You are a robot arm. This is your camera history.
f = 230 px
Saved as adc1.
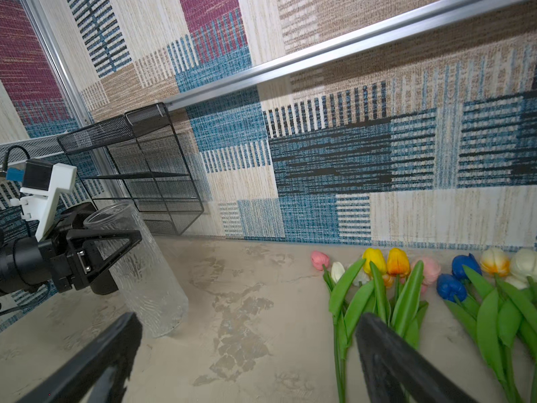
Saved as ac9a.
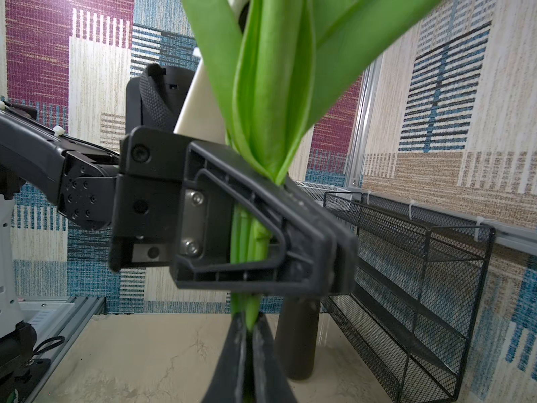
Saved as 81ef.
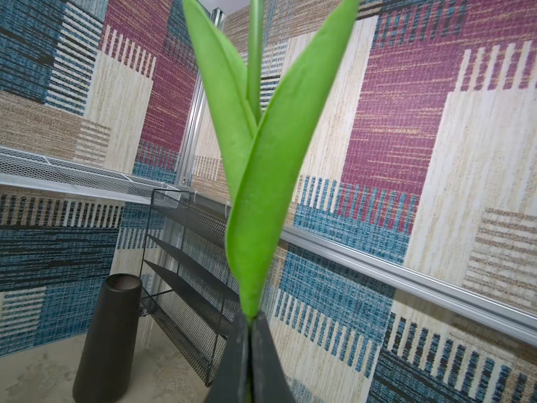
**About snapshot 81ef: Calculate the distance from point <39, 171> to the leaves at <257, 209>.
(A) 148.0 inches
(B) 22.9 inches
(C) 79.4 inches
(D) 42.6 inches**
B

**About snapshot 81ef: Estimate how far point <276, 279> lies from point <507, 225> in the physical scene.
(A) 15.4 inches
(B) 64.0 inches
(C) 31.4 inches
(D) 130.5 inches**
A

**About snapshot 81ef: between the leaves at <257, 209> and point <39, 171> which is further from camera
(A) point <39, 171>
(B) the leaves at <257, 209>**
A

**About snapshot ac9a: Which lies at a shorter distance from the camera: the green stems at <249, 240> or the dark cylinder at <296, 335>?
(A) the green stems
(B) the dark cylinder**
A

